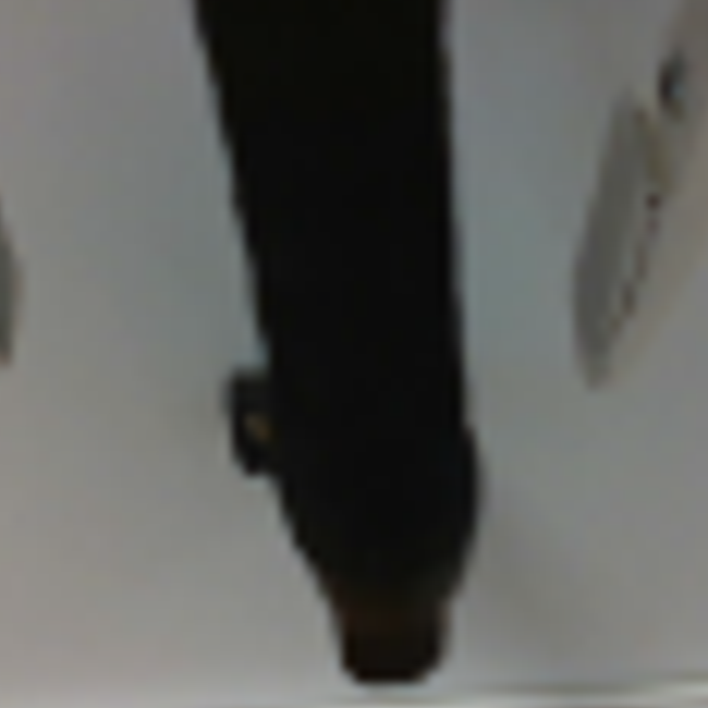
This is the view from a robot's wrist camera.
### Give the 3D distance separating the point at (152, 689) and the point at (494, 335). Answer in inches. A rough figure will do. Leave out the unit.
8

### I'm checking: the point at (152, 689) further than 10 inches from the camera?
yes

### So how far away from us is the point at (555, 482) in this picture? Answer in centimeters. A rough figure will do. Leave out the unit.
48

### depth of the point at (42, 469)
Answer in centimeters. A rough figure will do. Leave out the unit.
47

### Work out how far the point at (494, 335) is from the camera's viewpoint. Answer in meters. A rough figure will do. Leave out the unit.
0.46

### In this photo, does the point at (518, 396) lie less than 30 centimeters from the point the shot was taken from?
no

